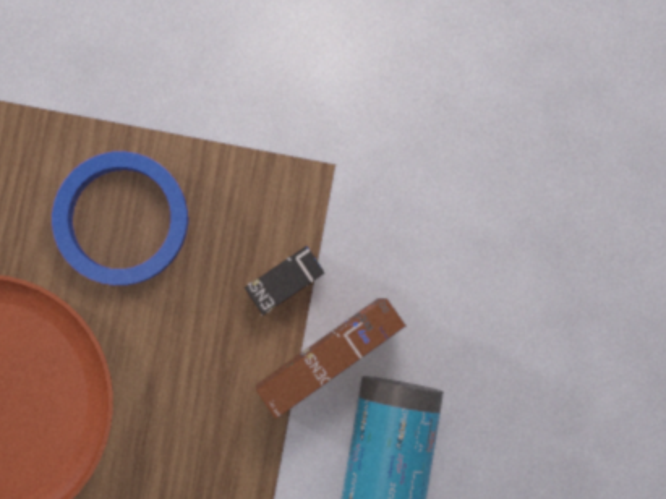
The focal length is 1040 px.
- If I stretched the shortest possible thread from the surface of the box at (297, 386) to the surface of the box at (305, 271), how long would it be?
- 3.9 centimeters
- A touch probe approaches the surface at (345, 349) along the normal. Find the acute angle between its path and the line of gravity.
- 0 degrees
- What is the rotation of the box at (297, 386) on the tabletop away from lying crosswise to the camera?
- 35 degrees
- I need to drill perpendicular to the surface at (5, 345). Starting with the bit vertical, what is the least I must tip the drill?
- 0 degrees
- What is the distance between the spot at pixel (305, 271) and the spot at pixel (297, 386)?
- 8.5 centimeters
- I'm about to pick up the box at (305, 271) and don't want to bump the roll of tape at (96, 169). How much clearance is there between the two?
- 5.6 centimeters
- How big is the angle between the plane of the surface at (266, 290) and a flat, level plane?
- 0 degrees
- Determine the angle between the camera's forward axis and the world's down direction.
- 5 degrees
